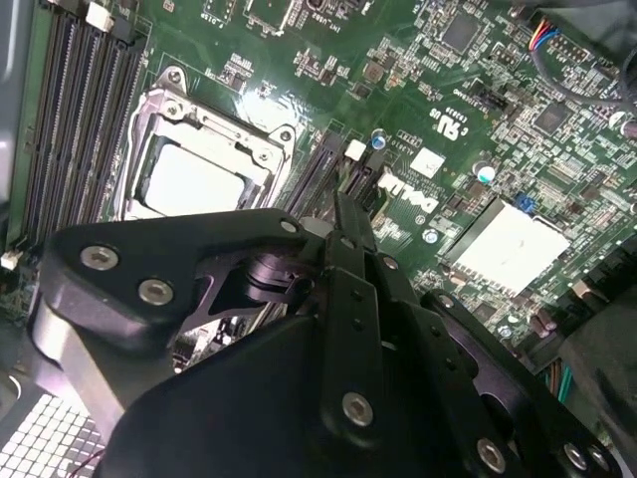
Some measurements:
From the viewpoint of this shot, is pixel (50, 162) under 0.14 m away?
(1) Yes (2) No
2
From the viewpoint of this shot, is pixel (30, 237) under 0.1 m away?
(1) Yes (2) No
2
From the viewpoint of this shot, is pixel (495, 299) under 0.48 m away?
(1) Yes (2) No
1
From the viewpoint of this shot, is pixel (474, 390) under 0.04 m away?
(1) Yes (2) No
2
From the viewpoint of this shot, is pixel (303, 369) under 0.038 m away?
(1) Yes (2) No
2
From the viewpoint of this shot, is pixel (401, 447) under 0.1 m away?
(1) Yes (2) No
1
